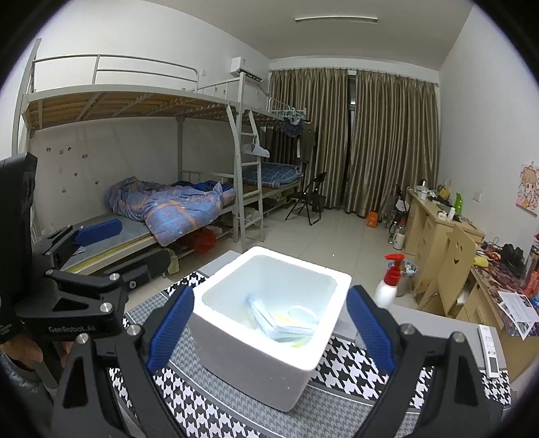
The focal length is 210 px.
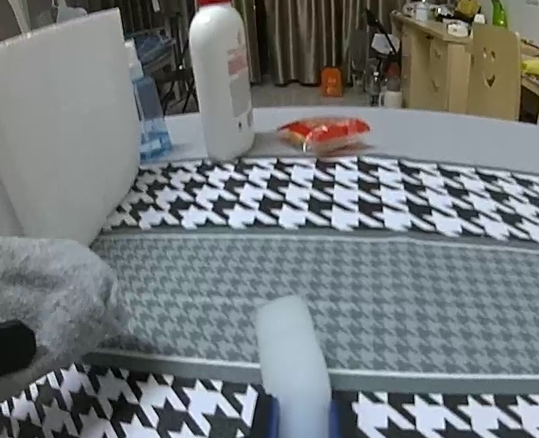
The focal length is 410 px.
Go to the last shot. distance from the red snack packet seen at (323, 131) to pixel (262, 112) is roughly 0.16m
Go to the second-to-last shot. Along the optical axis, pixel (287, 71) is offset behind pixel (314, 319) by 2.95m.
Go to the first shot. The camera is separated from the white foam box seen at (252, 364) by 0.19m.
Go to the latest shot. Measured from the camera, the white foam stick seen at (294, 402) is 0.12m away.
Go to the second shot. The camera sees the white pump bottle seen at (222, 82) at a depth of 0.34m.
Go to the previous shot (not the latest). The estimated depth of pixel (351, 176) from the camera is 3.44m.
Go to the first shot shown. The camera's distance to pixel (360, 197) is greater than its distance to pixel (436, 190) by 1.18m.
